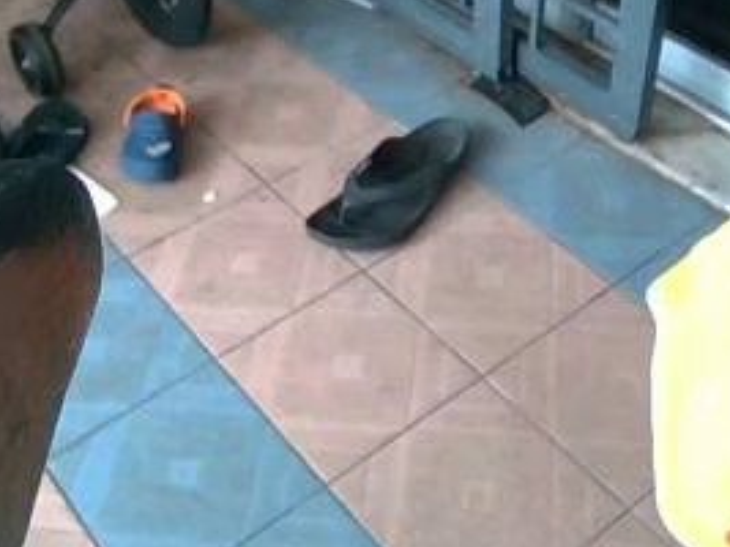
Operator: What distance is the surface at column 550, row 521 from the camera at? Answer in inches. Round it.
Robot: approximately 41 in
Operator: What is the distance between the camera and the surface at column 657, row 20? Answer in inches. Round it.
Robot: approximately 48 in
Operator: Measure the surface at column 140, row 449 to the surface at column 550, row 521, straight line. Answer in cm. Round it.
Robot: approximately 40 cm
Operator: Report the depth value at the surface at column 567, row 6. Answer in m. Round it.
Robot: approximately 1.39 m
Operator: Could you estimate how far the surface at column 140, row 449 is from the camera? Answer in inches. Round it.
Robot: approximately 44 in
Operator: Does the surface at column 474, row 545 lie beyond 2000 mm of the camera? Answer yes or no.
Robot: no
